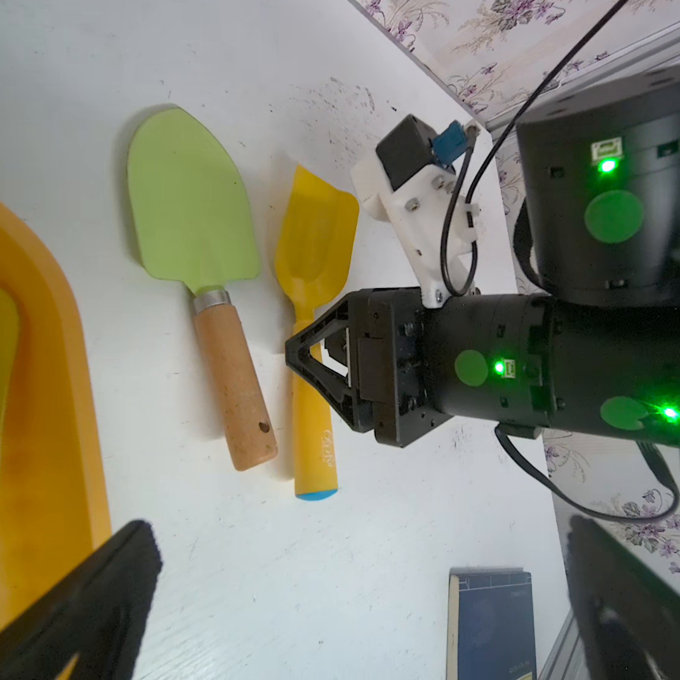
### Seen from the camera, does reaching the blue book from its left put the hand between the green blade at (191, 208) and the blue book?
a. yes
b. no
a

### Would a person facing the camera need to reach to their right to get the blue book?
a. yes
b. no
b

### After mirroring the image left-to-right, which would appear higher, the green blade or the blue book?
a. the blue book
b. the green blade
b

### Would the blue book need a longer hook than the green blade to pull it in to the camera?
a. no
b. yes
b

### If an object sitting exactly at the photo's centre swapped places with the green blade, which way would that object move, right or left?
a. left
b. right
a

